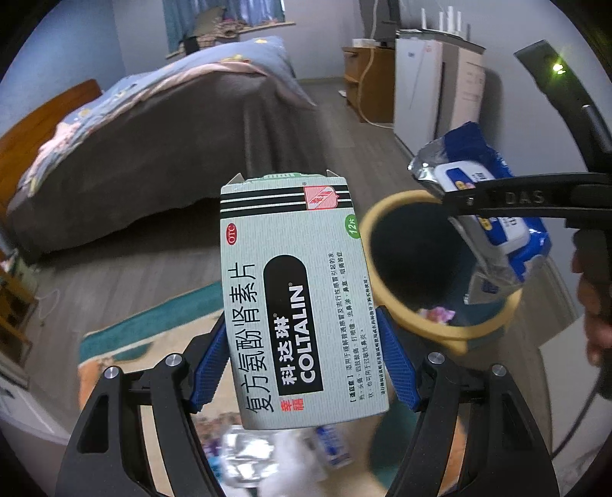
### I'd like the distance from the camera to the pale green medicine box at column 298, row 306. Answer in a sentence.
The range from the camera to the pale green medicine box at column 298, row 306 is 102 mm.

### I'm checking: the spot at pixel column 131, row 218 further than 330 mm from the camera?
yes

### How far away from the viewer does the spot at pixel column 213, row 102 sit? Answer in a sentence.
The camera sees the spot at pixel column 213, row 102 at a depth of 439 mm.

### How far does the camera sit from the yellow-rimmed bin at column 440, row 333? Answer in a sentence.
In camera coordinates, the yellow-rimmed bin at column 440, row 333 has a depth of 210 mm.

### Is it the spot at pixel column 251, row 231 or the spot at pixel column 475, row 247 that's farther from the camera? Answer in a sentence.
Between the spot at pixel column 251, row 231 and the spot at pixel column 475, row 247, the more distant from the lens is the spot at pixel column 475, row 247.

